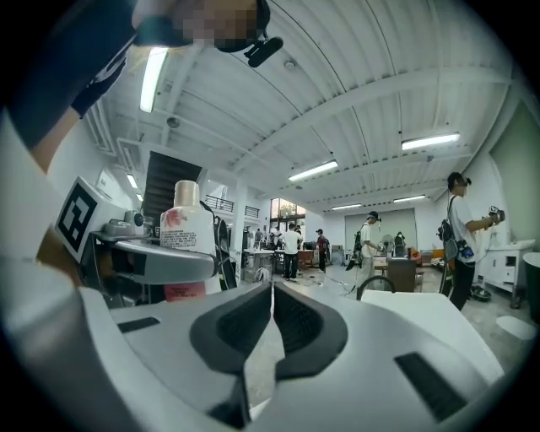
The spot at pixel [377, 125] closer than 0.6 meters to the lens? True or false? Answer: False.
From this vantage point, how far off is the spot at pixel [281, 121]? Use meters. Answer: 1.85 meters.
distance from camera to the spot at pixel [240, 215]? Use meters. Answer: 3.27 meters.
Need depth of the spot at pixel [296, 143] from the camera. Use meters. Answer: 2.38 meters.
What's the camera's distance to the spot at pixel [195, 119]? Use meters. Answer: 1.70 meters.
What is the distance between the camera and the spot at pixel [166, 132]? Use meters. Answer: 1.63 meters.
How far from the camera would you say the spot at pixel [295, 198] is? Use meters. Answer: 5.07 meters.
Report the point-to-point distance between the spot at pixel [195, 119] and the spot at pixel [281, 121]. Use meters. Answer: 1.50 meters.
